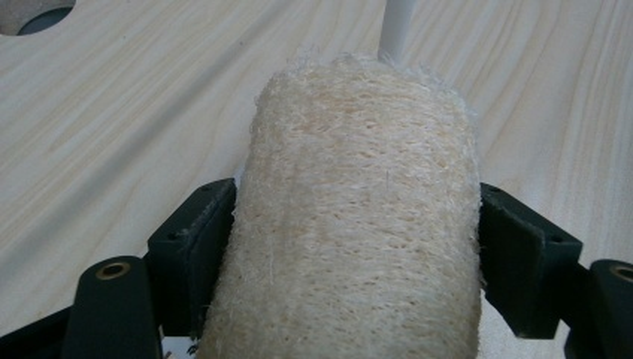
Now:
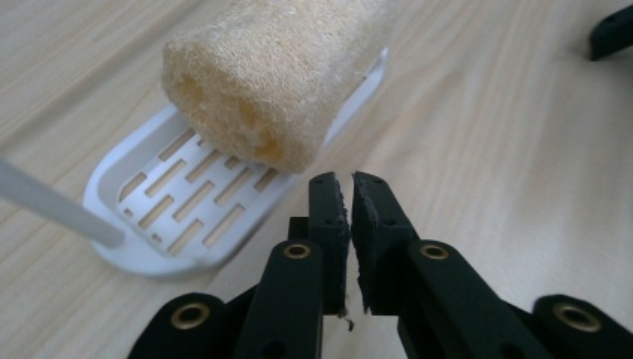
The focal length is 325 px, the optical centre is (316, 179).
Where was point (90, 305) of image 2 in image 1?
out of view
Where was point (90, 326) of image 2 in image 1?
out of view
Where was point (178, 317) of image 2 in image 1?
on the gripper
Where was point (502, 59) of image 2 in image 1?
[569, 152]
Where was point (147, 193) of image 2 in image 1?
out of view
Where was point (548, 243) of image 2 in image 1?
out of view
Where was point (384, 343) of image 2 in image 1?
out of view
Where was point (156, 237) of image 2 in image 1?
out of view
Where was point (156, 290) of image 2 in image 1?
out of view
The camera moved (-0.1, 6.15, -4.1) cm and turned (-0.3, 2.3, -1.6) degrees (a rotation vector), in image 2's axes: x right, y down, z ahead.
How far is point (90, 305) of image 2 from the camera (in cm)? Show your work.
In image 1: out of view, so can't triangulate
Depth by eye ≈ 12.6 cm
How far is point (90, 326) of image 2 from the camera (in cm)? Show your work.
In image 1: out of view, so can't triangulate
Depth by eye ≈ 12.2 cm
